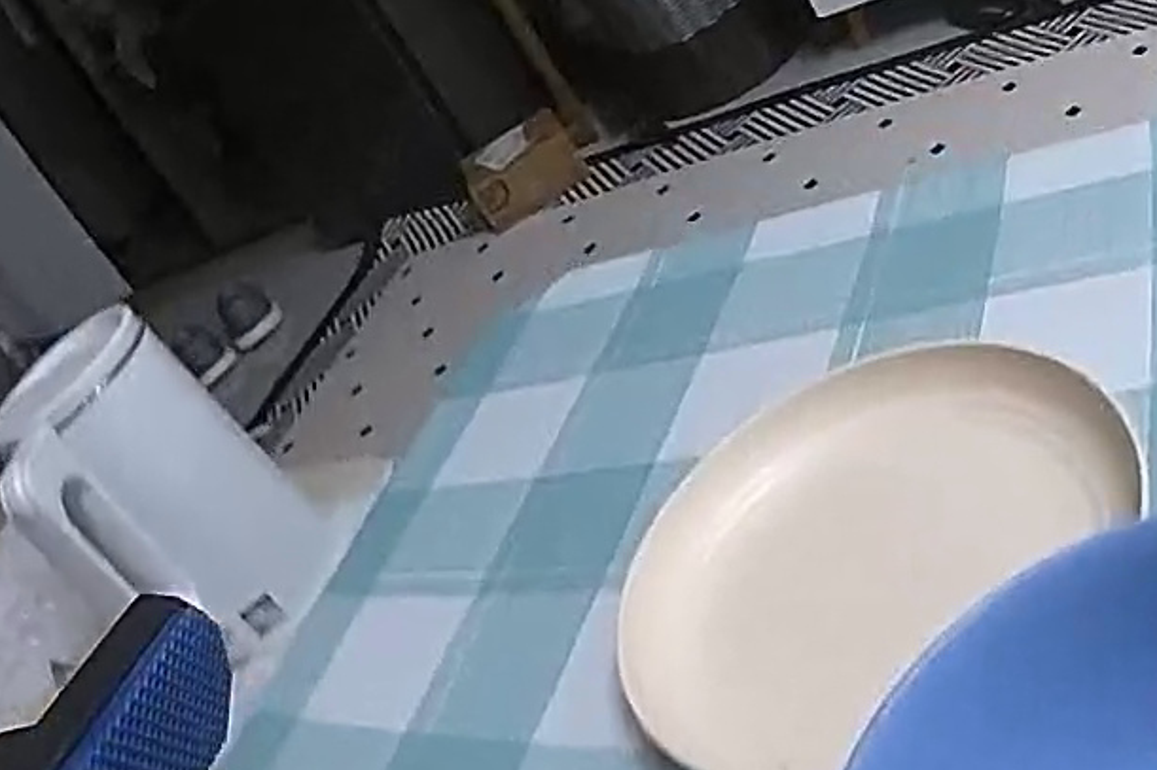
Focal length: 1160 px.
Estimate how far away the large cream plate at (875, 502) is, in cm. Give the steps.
True span ≈ 22.5 cm
Opposite edges: (646, 733), (1059, 361)
Apparent span = √((1059 - 646)² + (733 - 361)²) = 556 px
Depth = focal length × true span / apparent span = 1160 × 22.5 / 556 = 46.9 cm
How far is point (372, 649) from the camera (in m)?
0.571
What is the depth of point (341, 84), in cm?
237.5
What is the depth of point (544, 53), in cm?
239.7
